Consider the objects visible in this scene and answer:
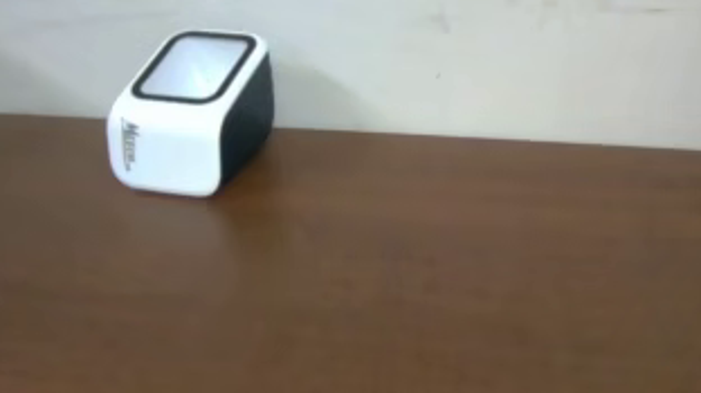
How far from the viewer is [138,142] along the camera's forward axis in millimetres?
548

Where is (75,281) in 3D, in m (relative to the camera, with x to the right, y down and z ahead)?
(-0.163, 0.052, 0.463)

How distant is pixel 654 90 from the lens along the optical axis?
572mm

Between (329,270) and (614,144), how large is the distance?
291 mm

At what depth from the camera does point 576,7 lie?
1.835 feet

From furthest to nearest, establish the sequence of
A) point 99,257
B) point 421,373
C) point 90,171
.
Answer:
point 90,171, point 99,257, point 421,373

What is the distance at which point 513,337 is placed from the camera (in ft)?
1.25

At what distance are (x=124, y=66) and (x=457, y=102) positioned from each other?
11.66 inches

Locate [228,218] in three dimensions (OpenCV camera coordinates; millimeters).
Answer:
(-82, 16, 522)

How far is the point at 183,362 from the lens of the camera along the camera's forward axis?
388mm

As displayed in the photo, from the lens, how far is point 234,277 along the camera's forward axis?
456 mm

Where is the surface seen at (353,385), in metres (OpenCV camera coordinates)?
(0.003, 0.093, 0.360)

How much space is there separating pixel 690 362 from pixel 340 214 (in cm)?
25.5

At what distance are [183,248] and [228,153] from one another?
0.09m

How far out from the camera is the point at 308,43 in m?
0.63

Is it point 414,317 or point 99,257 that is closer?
point 414,317

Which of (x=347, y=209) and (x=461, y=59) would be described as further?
(x=461, y=59)

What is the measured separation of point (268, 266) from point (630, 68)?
33.0 centimetres

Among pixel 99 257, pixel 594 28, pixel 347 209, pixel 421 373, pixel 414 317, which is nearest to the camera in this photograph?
pixel 421 373

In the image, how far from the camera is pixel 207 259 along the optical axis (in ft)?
1.57

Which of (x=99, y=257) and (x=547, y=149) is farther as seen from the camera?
(x=547, y=149)

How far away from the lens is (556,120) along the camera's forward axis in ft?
1.98

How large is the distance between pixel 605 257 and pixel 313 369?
20.0 centimetres
